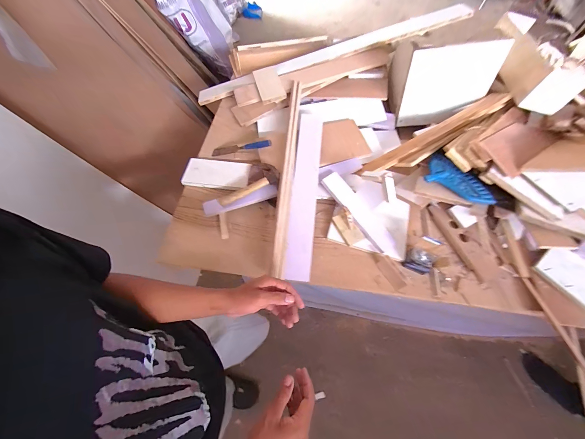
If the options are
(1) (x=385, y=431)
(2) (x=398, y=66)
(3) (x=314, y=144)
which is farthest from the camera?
(1) (x=385, y=431)

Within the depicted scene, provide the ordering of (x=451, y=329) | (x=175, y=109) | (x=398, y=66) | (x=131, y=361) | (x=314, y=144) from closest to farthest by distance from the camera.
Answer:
1. (x=131, y=361)
2. (x=314, y=144)
3. (x=398, y=66)
4. (x=451, y=329)
5. (x=175, y=109)

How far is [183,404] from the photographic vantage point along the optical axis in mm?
355

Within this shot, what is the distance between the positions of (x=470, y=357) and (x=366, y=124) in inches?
50.62

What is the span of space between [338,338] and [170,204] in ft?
3.745

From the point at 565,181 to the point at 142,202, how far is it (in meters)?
1.419

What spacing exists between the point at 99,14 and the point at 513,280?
2.125m

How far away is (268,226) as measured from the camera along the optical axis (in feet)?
2.699

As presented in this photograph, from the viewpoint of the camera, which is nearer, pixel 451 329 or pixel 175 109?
pixel 451 329

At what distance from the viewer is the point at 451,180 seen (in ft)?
2.595

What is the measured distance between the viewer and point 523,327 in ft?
4.083

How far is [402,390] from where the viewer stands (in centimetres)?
125.1

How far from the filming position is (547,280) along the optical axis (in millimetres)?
726

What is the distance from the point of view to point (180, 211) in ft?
2.739

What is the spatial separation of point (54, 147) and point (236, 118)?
0.663 metres

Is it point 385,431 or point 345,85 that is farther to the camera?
point 385,431

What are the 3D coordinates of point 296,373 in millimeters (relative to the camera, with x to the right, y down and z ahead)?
(7, 282, 456)

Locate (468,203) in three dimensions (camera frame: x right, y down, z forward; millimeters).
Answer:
(529, -48, 746)

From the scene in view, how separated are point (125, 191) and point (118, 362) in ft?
3.231

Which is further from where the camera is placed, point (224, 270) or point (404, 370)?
point (404, 370)

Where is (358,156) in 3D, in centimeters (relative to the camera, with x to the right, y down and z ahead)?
(23.6, -22.6, 89.4)

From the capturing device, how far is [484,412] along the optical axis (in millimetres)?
1168

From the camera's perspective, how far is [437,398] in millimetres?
1206
